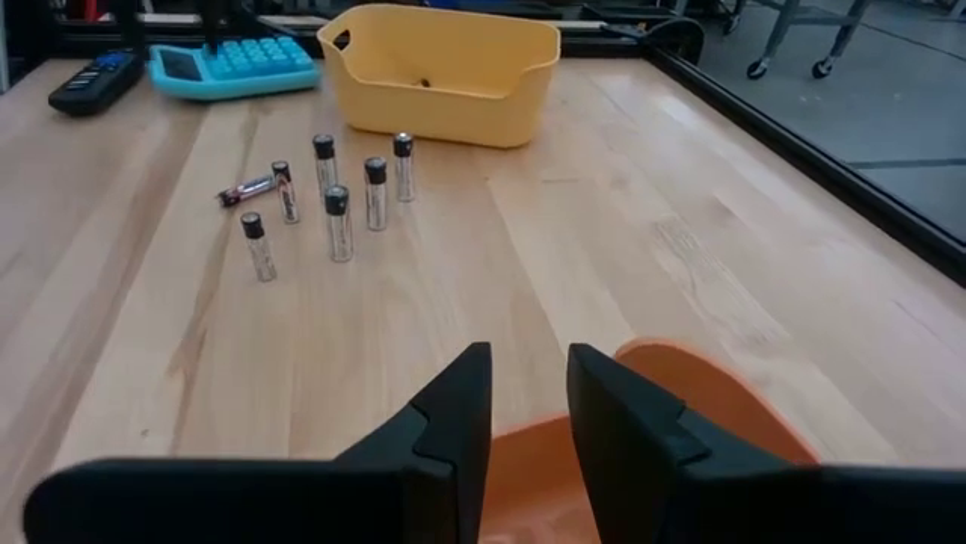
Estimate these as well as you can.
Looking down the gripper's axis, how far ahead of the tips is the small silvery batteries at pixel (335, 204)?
7.0 inches

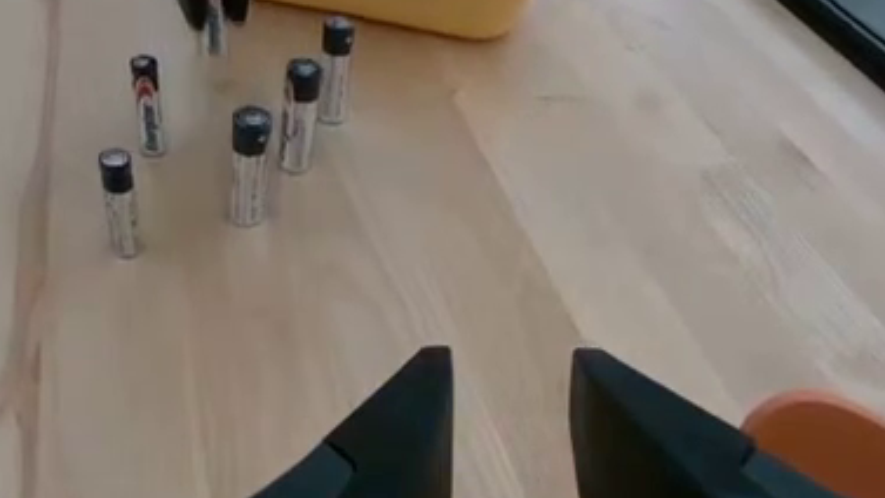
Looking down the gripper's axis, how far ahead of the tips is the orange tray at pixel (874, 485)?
2.1 inches

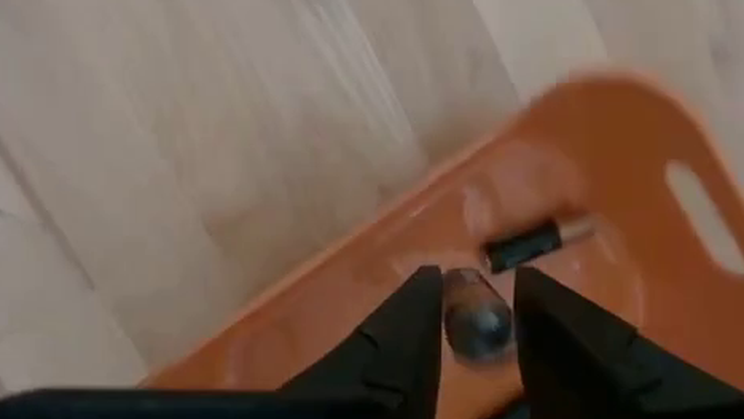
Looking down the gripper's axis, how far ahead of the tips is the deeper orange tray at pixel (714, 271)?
2.7 inches

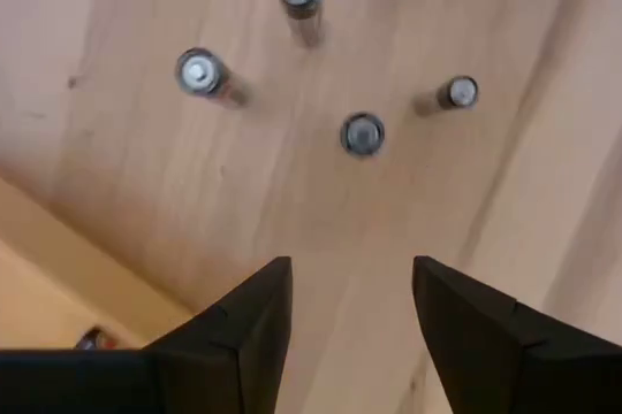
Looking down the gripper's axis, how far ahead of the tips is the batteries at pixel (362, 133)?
1.0 inches

